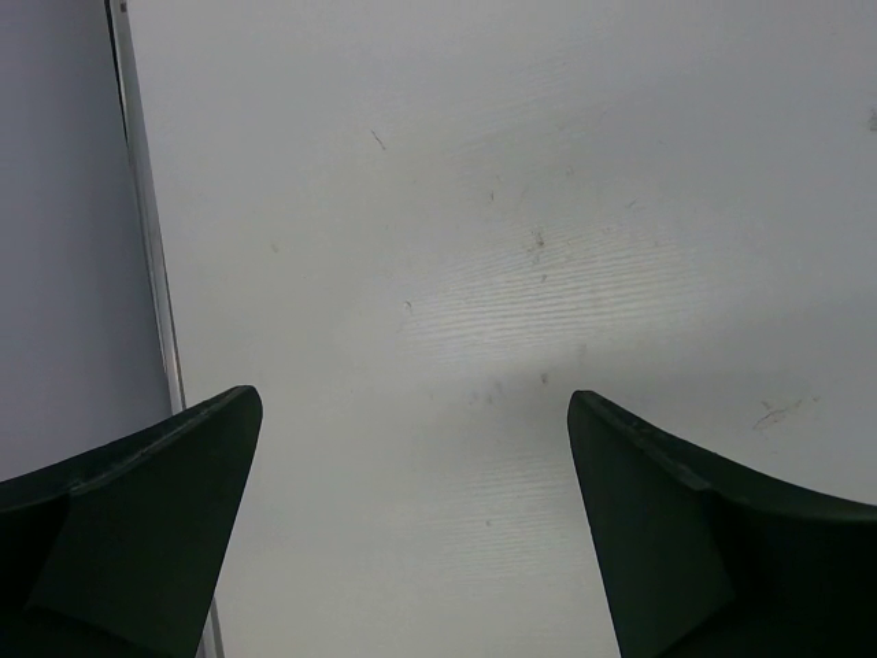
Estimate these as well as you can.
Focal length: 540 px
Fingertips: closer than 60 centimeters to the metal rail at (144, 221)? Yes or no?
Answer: Yes
